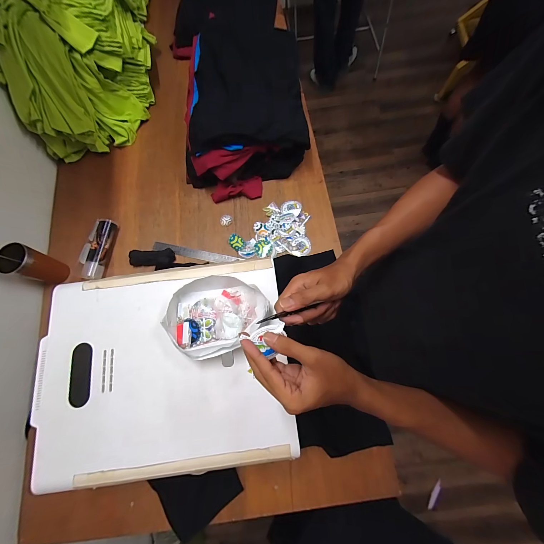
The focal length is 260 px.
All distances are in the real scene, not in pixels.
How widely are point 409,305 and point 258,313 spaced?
271 mm

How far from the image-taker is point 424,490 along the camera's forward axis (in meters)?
1.230

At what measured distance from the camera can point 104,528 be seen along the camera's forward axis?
1.968 ft

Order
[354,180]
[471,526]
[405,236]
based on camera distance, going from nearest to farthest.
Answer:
[405,236], [471,526], [354,180]

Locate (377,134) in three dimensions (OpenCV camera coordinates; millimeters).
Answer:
(749, -975, 1817)

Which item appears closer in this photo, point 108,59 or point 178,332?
point 178,332

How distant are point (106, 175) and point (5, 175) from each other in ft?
0.941

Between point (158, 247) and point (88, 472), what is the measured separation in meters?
0.548

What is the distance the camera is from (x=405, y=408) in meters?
0.303

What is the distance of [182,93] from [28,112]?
1.558 feet

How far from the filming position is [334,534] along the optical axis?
82.3cm

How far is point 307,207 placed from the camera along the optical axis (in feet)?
2.613

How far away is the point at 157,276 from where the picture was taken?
1.904ft

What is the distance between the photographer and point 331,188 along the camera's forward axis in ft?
5.484

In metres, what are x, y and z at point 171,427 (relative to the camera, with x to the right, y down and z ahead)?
(-0.194, 0.301, 0.495)

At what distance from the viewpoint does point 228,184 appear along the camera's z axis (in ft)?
2.607

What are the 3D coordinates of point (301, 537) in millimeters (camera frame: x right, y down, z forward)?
(93, 846, 815)

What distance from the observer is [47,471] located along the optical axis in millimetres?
475

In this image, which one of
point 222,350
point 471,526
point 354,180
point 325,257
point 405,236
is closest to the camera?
point 405,236

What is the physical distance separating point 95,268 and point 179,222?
0.273 meters

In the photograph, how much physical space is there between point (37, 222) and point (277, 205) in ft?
2.743

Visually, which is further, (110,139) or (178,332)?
(110,139)

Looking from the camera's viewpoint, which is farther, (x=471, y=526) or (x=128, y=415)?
(x=471, y=526)
